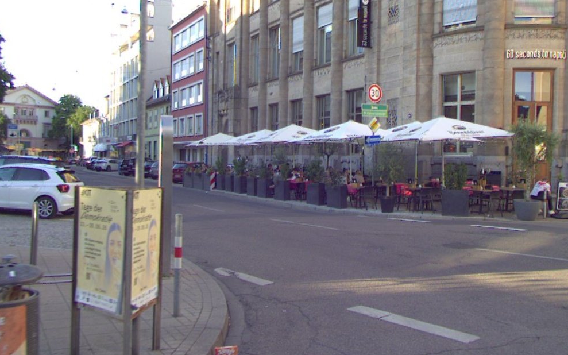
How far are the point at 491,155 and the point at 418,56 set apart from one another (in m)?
5.65

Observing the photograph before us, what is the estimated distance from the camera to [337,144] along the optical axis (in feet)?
95.8

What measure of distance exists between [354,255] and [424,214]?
8.98 meters

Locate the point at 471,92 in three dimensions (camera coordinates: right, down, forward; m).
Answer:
(8.48, -3.72, 26.11)

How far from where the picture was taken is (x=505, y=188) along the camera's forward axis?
19620 mm

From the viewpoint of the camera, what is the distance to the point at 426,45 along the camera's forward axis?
26388 millimetres

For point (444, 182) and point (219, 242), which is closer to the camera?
point (219, 242)

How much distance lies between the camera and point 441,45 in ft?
85.4

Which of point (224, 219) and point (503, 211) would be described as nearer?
point (224, 219)

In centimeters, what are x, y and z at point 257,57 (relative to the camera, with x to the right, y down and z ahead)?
(-209, -904, 4446)

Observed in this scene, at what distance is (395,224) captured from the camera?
1377 centimetres

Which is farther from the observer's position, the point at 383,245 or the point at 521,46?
the point at 521,46

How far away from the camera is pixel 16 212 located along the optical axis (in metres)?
15.9

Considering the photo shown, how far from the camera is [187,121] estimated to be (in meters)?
57.5

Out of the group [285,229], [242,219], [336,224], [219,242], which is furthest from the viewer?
[242,219]

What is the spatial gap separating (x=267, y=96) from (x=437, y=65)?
58.0 ft

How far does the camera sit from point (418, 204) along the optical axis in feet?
66.4

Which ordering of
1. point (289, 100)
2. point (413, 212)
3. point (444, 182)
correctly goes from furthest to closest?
point (289, 100)
point (444, 182)
point (413, 212)

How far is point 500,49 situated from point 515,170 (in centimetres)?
594

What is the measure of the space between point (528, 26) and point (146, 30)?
2345 centimetres

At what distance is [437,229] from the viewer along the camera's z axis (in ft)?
40.5

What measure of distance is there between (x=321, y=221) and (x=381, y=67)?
654 inches

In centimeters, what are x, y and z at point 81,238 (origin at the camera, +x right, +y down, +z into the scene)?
(-152, 44, 423)
